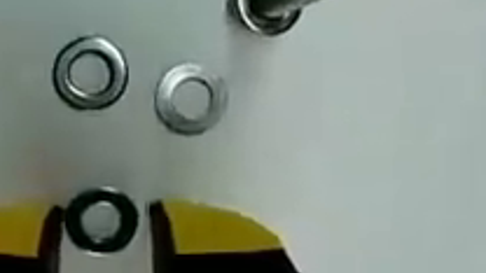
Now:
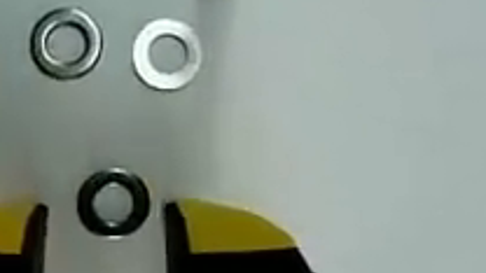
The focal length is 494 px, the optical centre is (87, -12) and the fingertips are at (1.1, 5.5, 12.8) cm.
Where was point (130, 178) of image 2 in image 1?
[119, 197]
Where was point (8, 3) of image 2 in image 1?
[35, 23]
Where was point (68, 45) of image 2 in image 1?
[92, 75]
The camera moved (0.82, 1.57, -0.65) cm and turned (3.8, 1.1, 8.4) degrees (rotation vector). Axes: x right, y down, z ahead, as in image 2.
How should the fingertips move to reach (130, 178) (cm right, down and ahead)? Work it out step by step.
Same point in image 1: (119, 197)
Lens distortion: too large to triangulate
Estimated depth ≈ 12.7 cm
Right of the camera ≈ 1.2 cm
Down from the camera ≈ 5.2 cm
From the fingertips = (right, down, depth) − fingertips = (1.2, 5.2, 12.7) − (1.1, 5.5, 12.8) = (0.1, -0.3, -0.1) cm
Between the fingers? yes
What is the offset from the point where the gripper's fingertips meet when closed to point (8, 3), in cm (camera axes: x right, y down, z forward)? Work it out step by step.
Same point in image 1: (35, 23)
Lens distortion: small
With the camera's turn undone = (35, 23) rotated by (-3.8, -1.1, -8.4) degrees = (33, 64)
Disparity in y = 64 − 3 = 61 px
Pixels from centre = 64 − (-12) = 76 px
Depth = (focal length × move down − pixels from centre × move ahead) ÷ disparity = (494 × 1.57 − 76 × (-0.65)) ÷ 61 = (775.58 − (-49.4)) ÷ 61 = 824.98 ÷ 61 = 13.5 cm
Right of the camera = (x − centre x) × depth ÷ focal length = (8 − 87) × 13.5 ÷ 494 = -2.2 cm
Down from the camera = (y − centre y) × depth ÷ focal length = (3 − (-12)) × 13.5 ÷ 494 = 0.4 cm
From the fingertips = (right, down, depth) − fingertips = (-2.2, 0.4, 13.5) − (1.1, 5.5, 12.8) = (-3.3, -5.1, 0.7) cm
Between the fingers? no
